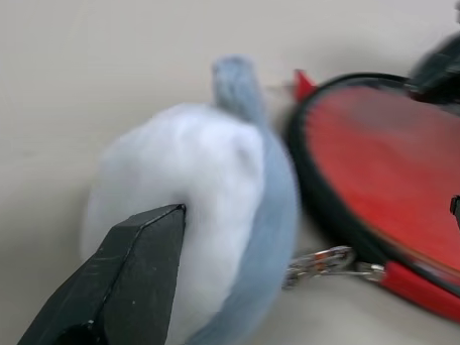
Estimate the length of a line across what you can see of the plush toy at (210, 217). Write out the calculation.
Actual size ≈ 6.6 cm
Edge pixels: (139, 126), (274, 299)
Size in the image = √((274 − 139)² + (299 − 126)²) = 219 px
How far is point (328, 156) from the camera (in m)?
0.207
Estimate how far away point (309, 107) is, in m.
0.234
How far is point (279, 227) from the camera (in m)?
0.123
